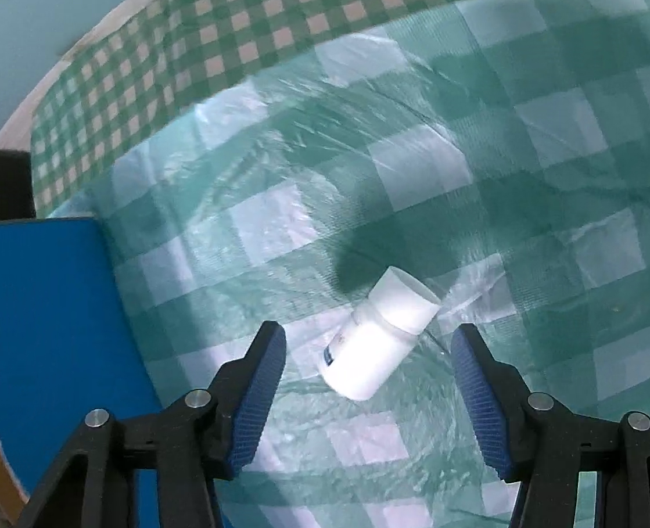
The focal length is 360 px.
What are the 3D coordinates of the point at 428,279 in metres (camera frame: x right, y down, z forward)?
(0.041, 0.006, 0.140)

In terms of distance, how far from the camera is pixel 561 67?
0.356 feet

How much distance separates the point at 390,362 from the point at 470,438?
0.067 metres

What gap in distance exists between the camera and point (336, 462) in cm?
16.6

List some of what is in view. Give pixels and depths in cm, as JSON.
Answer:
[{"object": "green checked tablecloth", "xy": [642, 190], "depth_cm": 10.6}]

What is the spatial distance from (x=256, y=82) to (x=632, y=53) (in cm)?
17.7

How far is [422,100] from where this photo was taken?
0.423 ft

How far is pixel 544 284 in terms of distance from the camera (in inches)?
4.97

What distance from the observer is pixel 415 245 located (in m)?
0.140

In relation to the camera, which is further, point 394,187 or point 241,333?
point 241,333

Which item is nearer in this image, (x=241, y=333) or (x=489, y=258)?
(x=489, y=258)

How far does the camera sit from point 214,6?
0.480m

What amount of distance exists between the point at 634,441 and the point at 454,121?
126mm

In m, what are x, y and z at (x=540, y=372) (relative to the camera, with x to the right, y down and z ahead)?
(0.092, 0.049, 0.131)

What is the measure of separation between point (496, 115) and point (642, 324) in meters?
0.117

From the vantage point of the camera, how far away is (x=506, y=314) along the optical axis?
13.3cm

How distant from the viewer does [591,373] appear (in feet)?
0.406
